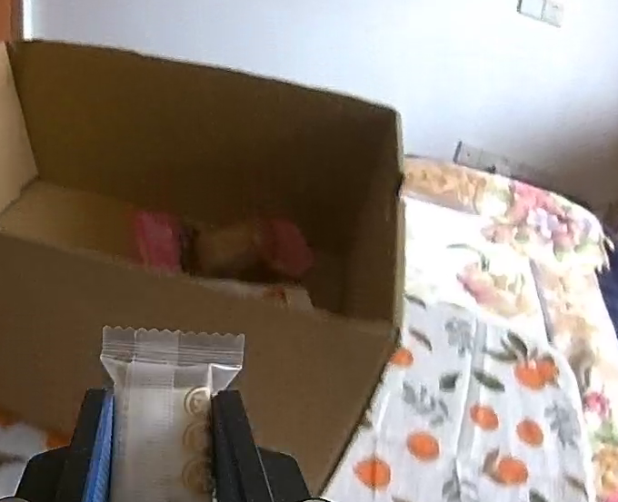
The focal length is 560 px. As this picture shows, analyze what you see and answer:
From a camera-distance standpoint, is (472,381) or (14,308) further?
(472,381)

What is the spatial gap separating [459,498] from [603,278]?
970mm

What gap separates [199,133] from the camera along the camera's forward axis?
39.6 cm

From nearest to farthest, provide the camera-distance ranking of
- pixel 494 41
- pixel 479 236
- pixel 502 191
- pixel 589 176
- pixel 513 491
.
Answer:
pixel 513 491, pixel 479 236, pixel 502 191, pixel 494 41, pixel 589 176

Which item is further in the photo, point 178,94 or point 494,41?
point 494,41

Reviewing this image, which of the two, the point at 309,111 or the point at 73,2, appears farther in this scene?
the point at 73,2

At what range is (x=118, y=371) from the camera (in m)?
0.117

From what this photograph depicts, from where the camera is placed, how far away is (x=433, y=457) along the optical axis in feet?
0.972

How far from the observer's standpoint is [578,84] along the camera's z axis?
5.994 ft

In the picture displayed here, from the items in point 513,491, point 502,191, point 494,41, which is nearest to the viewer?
point 513,491

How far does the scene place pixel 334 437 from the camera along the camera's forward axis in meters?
0.209

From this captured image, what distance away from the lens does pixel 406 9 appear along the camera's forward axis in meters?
1.820

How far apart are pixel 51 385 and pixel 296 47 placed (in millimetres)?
1903

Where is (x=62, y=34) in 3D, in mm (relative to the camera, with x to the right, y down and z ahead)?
(-980, -918, 2041)

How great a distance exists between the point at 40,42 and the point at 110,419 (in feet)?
1.214

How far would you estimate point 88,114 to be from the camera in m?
0.399

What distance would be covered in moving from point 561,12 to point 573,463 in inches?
73.02

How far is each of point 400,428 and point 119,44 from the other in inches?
83.31

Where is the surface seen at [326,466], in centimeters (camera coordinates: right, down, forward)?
(1.1, 8.8, 22.1)

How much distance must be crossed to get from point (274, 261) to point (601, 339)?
75.8cm

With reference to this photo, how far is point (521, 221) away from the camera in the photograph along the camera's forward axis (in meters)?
1.174

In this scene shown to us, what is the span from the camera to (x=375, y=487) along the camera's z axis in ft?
0.889

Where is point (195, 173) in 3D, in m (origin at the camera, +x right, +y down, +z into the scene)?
(-0.084, -0.058, 0.412)
